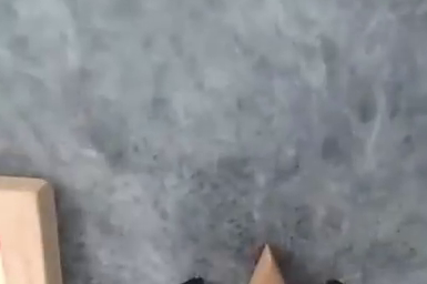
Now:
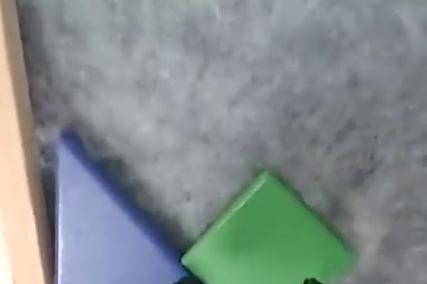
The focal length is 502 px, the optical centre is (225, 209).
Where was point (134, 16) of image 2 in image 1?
[186, 227]
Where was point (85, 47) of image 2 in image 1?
[130, 253]
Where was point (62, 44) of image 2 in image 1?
[105, 250]
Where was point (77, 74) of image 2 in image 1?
[118, 278]
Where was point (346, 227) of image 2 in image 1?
out of view
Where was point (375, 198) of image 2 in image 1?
out of view
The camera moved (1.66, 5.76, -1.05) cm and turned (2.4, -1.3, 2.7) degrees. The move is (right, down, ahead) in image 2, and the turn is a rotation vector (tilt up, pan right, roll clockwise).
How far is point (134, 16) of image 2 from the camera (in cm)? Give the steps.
In image 1: (186, 227)
Lens distortion: small
Corrected for the turn = (186, 227) rotated by (-2.4, 1.3, -2.7) degrees = (199, 250)
Disparity in y = 250 - 16 = 234 px
Pixels from centre = 250 - 209 = 41 px
Depth = (focal length * move down - pixels from centre * move ahead) / disparity = (502 * 5.76 - 41 * (-1.05)) / 234 = (2891.52 - (-43.05)) / 234 = 2934.57 / 234 = 12.5 cm
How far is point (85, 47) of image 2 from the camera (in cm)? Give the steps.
In image 1: (130, 253)
Lens distortion: small
Corrected for the turn = (130, 253) rotated by (-2.4, 1.3, -2.7) degrees = (144, 278)
Disparity in y = 278 - 47 = 231 px
Pixels from centre = 278 - 209 = 69 px
Depth = (focal length * move down - pixels from centre * move ahead) / disparity = (502 * 5.76 - 69 * (-1.05)) / 231 = (2891.52 - (-72.45)) / 231 = 2963.97 / 231 = 12.8 cm
